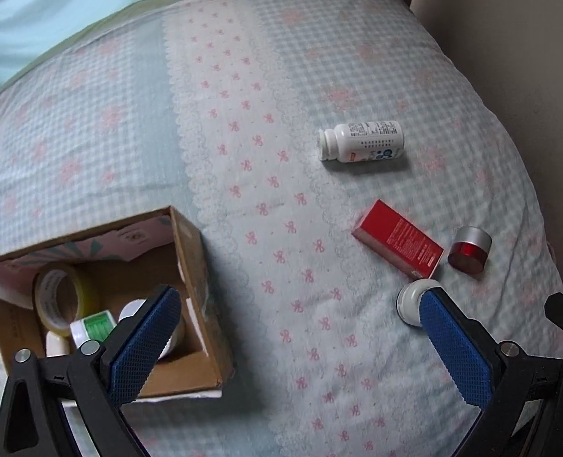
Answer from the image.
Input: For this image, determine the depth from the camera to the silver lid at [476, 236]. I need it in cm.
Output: 28.9
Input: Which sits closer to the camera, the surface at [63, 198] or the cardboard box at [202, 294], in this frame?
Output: cardboard box at [202, 294]
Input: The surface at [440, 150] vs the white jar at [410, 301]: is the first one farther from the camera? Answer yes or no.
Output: Yes.
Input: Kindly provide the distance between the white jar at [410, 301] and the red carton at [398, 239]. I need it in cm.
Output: 7.1
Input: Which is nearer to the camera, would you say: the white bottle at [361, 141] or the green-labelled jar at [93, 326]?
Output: green-labelled jar
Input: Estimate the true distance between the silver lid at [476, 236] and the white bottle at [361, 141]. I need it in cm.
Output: 18.6
